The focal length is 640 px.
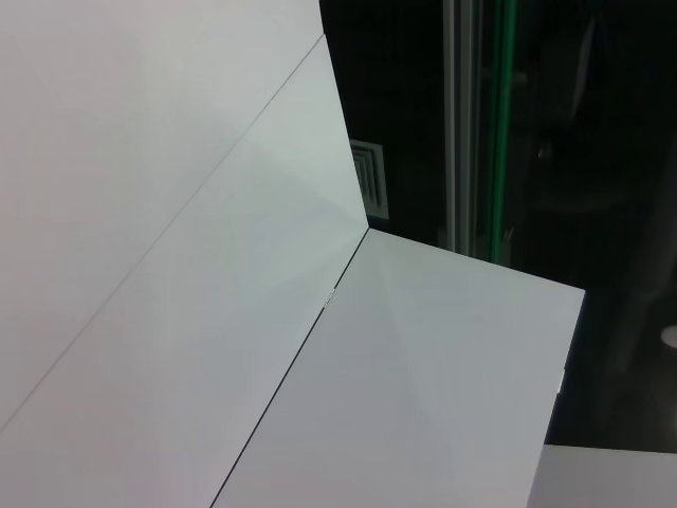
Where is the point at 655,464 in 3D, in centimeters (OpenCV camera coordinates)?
(72.5, 46.4, 145.7)

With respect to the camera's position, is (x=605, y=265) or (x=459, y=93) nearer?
(x=459, y=93)

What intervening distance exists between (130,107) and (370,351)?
56.1 cm

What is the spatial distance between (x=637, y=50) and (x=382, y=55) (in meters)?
0.963

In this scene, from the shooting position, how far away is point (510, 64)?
8.453 feet

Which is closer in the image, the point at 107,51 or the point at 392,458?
the point at 107,51

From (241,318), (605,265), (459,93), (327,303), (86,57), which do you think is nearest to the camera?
(86,57)

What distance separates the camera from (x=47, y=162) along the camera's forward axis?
0.549 meters

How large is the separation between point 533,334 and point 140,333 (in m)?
0.626

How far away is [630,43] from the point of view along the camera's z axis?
2357 mm

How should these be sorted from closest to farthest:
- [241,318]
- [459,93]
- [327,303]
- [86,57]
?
[86,57], [241,318], [327,303], [459,93]

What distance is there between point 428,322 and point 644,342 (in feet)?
10.157

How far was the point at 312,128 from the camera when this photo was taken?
938 mm

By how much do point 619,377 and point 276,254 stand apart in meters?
3.680

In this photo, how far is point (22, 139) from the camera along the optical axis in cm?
52.4

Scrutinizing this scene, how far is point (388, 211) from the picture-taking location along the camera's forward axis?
3.340 meters

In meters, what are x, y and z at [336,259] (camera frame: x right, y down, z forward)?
(0.009, 0.004, 1.097)

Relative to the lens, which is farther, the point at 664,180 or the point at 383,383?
the point at 664,180

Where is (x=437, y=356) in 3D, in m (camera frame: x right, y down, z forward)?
(0.166, 0.155, 1.014)

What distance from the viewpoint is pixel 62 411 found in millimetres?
623

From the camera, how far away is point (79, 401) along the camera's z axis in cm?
64.0

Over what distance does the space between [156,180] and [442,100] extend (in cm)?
224.2

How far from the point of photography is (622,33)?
2340mm
